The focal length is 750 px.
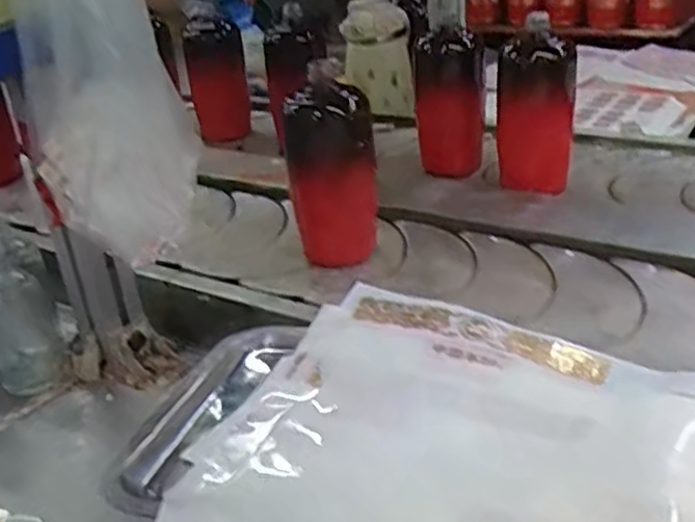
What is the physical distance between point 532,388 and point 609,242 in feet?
0.90

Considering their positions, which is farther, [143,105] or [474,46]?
[474,46]

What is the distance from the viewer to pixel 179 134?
537 mm

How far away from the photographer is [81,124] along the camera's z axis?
0.49m

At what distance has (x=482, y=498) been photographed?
0.40 m

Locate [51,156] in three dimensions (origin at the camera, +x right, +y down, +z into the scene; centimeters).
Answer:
(-19.2, -6.8, 48.9)

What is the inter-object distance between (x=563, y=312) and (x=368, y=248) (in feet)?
0.67

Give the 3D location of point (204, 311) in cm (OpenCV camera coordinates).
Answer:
(-13.7, 4.8, 72.0)

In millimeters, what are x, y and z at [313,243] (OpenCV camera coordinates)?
(-32, -16, 702)

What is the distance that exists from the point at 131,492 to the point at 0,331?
0.903ft

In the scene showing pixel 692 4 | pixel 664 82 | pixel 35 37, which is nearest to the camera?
pixel 35 37

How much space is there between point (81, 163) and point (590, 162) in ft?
1.97

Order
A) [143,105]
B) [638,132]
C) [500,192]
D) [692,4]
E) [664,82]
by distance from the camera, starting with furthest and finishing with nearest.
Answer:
[692,4], [664,82], [638,132], [500,192], [143,105]

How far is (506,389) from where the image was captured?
484mm

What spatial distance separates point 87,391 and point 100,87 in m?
0.26

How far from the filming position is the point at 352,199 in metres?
0.70

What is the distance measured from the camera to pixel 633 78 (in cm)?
120.9

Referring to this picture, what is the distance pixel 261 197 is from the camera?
85.2 cm

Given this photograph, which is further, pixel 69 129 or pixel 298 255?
pixel 298 255

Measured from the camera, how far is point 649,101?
1.11 m

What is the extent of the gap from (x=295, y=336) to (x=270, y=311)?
0.09 m

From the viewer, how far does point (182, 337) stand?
0.73 m

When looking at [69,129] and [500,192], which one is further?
[500,192]
